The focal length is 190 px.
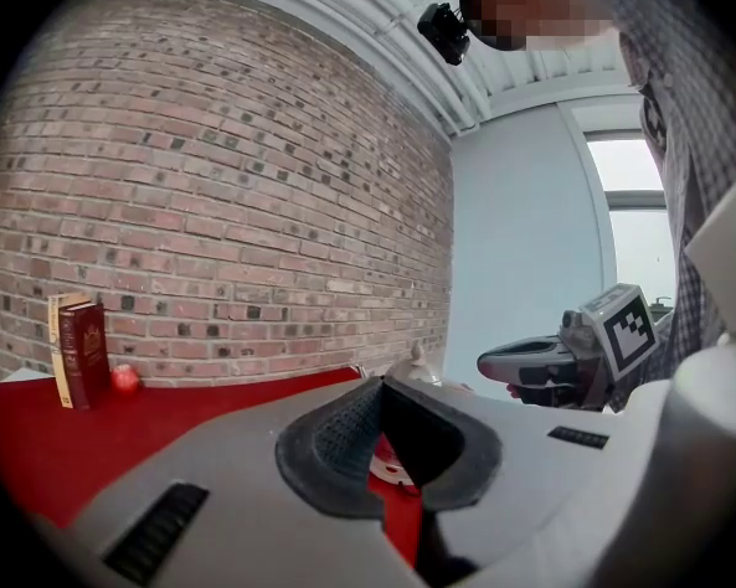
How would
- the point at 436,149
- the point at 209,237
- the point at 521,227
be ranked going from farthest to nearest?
the point at 436,149, the point at 521,227, the point at 209,237

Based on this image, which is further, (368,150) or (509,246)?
(509,246)

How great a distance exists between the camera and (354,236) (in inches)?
30.06

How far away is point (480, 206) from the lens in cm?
123.1

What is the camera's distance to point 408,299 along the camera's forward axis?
102.9 cm

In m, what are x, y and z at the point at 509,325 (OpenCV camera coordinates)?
(0.947, 0.221, 1.066)

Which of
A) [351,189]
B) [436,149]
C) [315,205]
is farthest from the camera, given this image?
[436,149]

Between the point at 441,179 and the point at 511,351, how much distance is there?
4.841 ft

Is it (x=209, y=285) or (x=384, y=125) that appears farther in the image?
(x=384, y=125)

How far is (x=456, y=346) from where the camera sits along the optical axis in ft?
4.401

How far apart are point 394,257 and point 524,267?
90.5 cm

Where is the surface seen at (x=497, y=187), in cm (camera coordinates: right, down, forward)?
(97.6, -80.6, 112.2)

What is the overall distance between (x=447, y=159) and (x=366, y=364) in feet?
5.645

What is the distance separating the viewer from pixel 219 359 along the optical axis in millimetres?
464

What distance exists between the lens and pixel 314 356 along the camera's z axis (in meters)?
0.674

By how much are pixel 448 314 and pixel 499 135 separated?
157.6 centimetres

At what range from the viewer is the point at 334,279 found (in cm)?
71.4

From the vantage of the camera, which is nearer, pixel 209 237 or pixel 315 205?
pixel 209 237

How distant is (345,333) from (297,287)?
27.6 centimetres

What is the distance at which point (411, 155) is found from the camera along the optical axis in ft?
3.252

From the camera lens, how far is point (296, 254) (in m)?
0.609

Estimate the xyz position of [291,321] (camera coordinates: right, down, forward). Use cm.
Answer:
(-26.1, 9.6, 61.3)

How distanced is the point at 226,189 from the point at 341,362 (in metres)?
0.744
